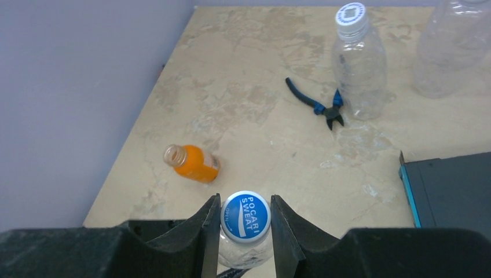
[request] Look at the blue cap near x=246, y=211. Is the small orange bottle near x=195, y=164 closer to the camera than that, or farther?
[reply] farther
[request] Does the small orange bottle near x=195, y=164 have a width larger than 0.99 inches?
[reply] yes
